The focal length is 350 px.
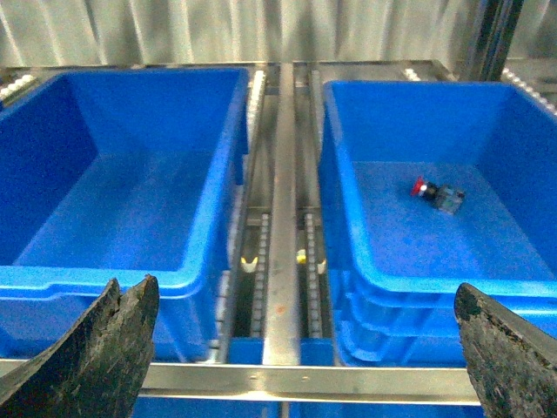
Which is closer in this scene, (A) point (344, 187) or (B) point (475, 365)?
(B) point (475, 365)

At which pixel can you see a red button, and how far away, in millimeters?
[424, 186], 604 millimeters

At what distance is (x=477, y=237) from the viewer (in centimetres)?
54.1

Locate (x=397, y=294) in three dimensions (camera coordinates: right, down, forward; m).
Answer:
(0.099, 0.068, 0.288)

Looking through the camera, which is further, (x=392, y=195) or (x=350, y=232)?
(x=392, y=195)

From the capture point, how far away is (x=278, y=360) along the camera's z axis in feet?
1.202

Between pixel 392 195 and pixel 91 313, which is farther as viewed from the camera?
pixel 392 195

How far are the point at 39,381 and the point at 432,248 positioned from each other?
0.539 m

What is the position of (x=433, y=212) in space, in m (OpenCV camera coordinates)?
(0.261, -0.001, 0.583)

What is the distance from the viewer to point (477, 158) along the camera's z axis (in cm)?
67.7

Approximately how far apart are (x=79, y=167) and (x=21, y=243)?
0.659ft

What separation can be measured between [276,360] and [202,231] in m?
0.160

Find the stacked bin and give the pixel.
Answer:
(418, 282)

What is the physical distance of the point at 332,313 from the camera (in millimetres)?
428

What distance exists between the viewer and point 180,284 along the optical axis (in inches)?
11.16

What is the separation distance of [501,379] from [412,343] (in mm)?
292

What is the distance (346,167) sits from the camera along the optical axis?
1.382ft

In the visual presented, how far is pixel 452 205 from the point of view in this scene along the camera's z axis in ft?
1.888

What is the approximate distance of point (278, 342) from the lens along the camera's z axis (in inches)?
14.99
